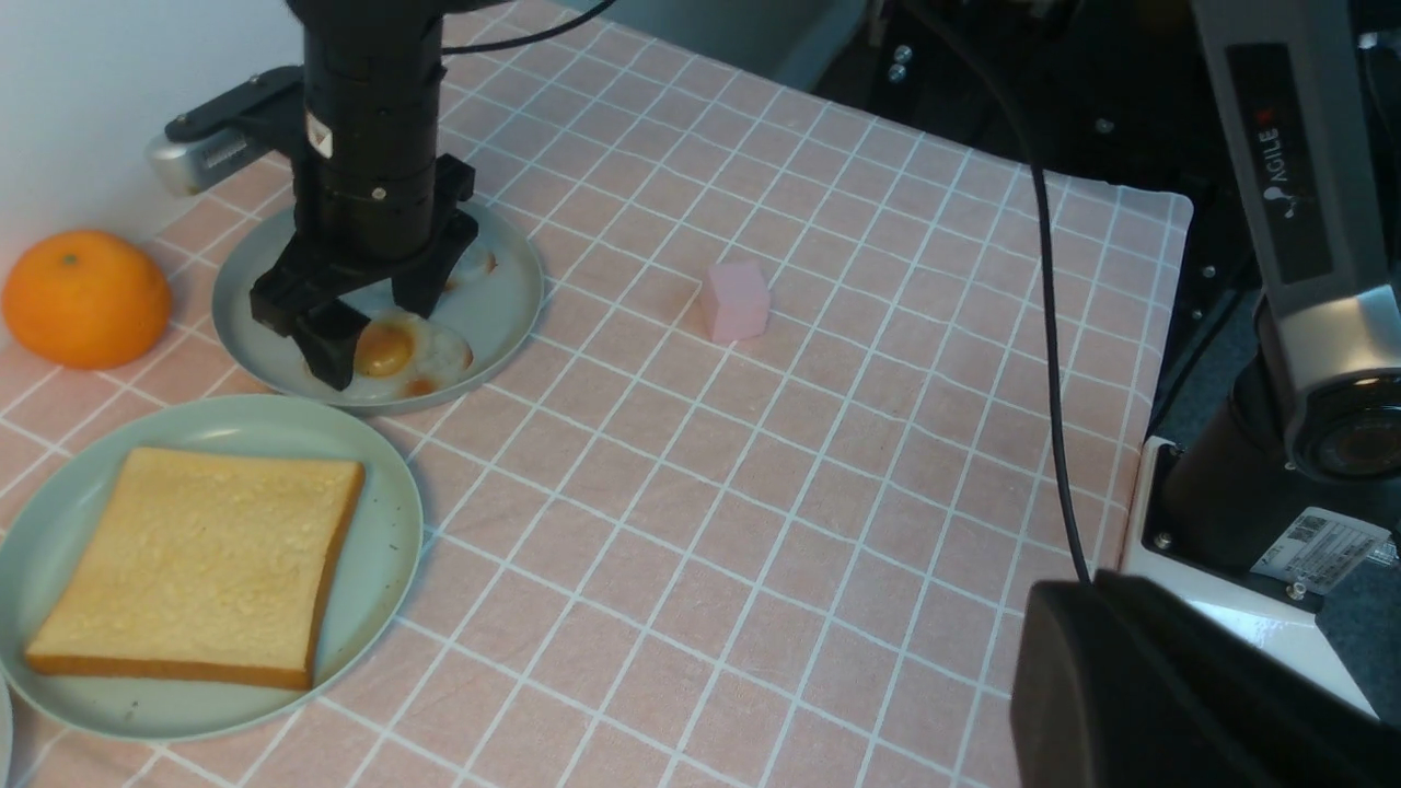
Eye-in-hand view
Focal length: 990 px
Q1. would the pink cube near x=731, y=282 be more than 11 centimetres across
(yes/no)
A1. no

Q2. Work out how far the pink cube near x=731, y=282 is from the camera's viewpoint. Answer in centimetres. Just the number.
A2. 63.3

